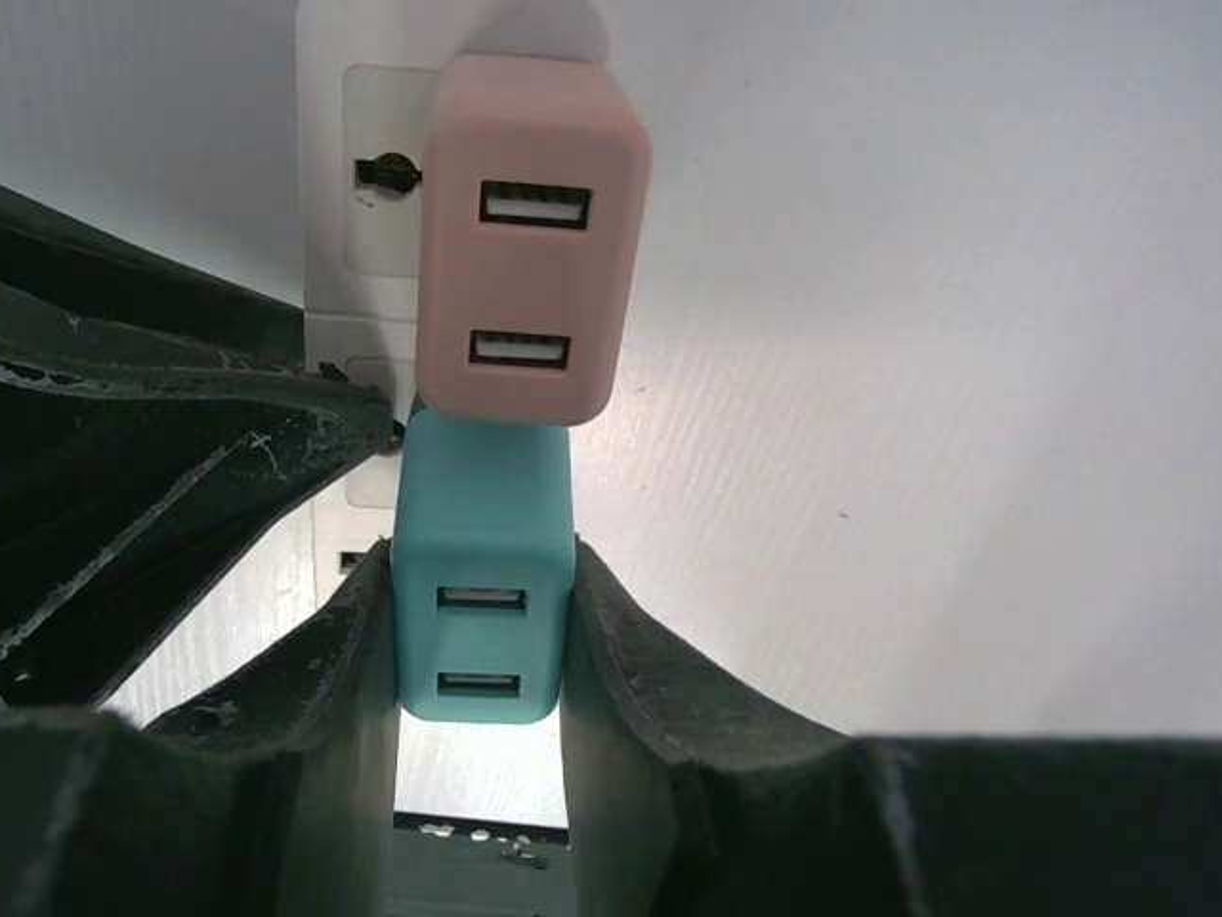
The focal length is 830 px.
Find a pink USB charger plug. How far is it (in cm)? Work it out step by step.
Position in the image: (537, 157)
Opposite edges: (423, 231), (634, 251)
Size in the image = √((634 - 423)² + (251 - 231)²) = 212 px
Real size ≈ 2.3 cm
Distance = focal length × real size / size in the image = 830 × 2.3 / 212 = 9.0 cm
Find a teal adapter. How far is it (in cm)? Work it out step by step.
Position in the image: (482, 553)
Opposite edges: (392, 560), (574, 580)
Size in the image = √((574 - 392)² + (580 - 560)²) = 183 px
Real size ≈ 2.4 cm
Distance = focal length × real size / size in the image = 830 × 2.4 / 183 = 10.9 cm
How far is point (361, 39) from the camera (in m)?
0.118
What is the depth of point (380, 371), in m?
0.146
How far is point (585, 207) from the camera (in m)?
0.087
